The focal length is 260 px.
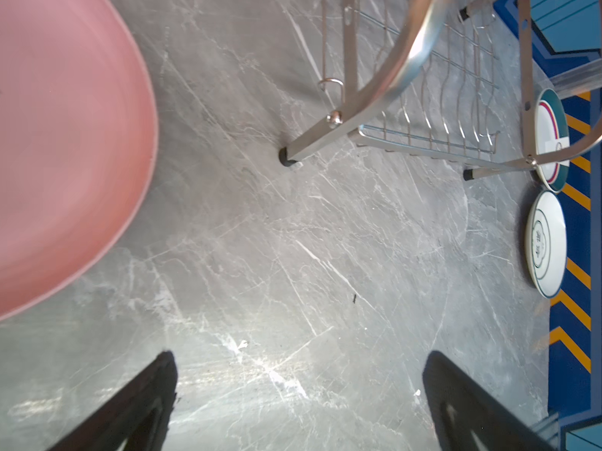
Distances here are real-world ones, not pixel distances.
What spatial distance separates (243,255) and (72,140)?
12.8cm

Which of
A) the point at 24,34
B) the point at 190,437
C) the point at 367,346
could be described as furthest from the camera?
the point at 367,346

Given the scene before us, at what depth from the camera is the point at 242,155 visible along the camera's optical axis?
209 mm

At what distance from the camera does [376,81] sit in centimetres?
12.5

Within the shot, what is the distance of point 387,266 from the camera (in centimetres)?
29.6

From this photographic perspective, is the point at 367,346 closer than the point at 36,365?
No

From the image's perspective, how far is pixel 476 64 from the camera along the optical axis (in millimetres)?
411

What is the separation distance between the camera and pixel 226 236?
0.202 m

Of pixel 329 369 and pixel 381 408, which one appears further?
pixel 381 408

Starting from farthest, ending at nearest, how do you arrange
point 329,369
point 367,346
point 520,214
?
point 520,214
point 367,346
point 329,369

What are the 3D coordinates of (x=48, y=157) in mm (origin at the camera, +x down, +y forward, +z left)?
(-37, 149, 148)

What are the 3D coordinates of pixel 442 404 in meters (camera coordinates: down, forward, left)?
(0.056, 0.086, -0.047)

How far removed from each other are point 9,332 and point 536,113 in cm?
52.7

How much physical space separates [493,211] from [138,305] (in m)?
0.513

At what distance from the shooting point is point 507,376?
17.77 inches

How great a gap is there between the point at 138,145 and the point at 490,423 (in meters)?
0.199

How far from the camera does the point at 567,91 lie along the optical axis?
62.8cm

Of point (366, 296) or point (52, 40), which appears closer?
point (52, 40)

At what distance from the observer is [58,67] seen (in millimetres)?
152

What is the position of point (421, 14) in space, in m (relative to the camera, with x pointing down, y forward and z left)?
(-0.081, 0.104, -0.050)

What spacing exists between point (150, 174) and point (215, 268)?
0.257ft

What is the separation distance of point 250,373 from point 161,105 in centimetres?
20.3

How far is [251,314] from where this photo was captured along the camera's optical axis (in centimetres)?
21.2
